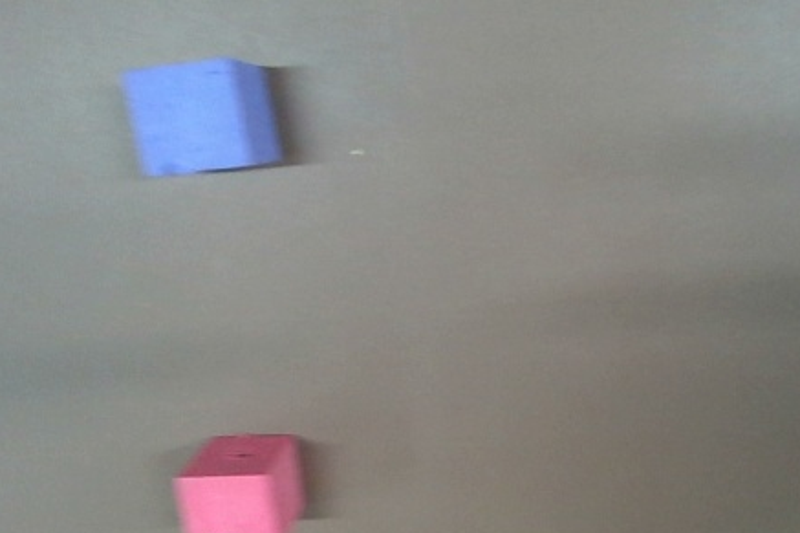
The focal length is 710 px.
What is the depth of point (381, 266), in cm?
47.8
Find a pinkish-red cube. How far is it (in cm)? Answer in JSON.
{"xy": [240, 491], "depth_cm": 45.9}
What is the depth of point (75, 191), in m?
0.464
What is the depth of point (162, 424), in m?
0.510
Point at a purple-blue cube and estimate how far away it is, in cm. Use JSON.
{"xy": [198, 116], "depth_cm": 39.5}
